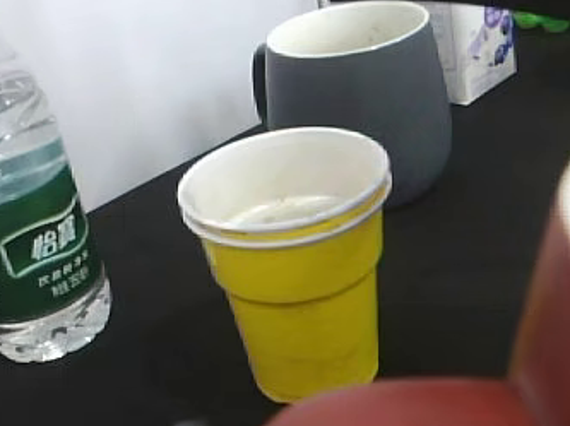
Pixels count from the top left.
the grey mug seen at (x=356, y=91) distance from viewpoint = 40.3 cm
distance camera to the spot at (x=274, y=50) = 41.6 cm
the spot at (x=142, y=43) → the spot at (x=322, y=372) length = 26.5 cm
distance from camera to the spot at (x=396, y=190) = 42.6 cm
